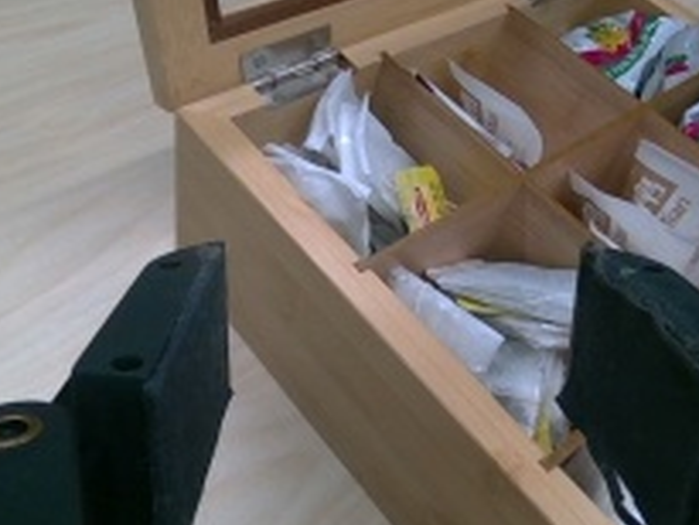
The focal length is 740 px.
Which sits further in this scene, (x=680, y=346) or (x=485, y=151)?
(x=485, y=151)

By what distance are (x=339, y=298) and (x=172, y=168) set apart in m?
0.146

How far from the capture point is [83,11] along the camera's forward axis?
1.230 ft

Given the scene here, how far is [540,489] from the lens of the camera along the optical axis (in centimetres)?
17.3

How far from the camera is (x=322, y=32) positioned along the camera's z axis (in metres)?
0.258

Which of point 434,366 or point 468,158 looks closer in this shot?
point 434,366

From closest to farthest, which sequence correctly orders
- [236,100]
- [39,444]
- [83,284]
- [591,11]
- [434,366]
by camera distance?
[39,444] → [434,366] → [236,100] → [83,284] → [591,11]

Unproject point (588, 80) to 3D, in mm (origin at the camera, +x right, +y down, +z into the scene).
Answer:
(92, -70, 285)

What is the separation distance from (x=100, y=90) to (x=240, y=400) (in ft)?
0.561

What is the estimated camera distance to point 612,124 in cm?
26.2

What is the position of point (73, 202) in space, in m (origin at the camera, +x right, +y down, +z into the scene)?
(-0.111, -0.024, 0.297)

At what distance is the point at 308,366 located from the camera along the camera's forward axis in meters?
0.235

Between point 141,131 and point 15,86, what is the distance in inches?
2.47

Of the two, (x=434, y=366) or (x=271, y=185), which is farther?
(x=271, y=185)

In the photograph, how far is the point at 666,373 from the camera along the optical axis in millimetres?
82

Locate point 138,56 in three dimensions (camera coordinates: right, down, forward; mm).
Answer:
(-103, -101, 360)

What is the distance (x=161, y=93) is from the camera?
0.770 ft

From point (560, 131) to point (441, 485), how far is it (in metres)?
0.163

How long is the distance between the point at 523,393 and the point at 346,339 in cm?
5.2

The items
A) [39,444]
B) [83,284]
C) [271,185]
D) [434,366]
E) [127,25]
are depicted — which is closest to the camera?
[39,444]

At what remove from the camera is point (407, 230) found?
0.236m

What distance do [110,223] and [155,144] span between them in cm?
4.8

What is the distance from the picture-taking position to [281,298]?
0.229m
